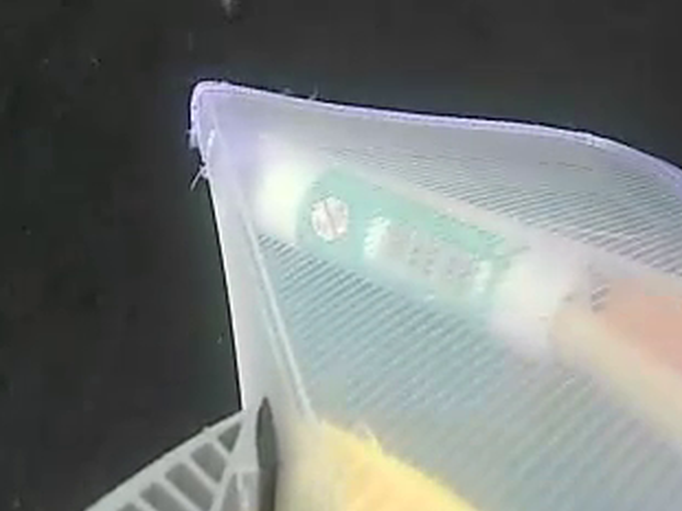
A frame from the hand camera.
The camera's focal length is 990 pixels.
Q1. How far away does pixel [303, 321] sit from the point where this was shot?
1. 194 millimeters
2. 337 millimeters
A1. 1

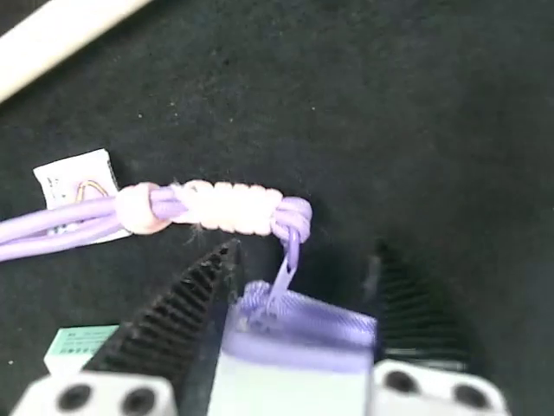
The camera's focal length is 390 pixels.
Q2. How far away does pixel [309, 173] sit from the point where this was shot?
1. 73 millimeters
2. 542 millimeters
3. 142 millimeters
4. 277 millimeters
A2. 3

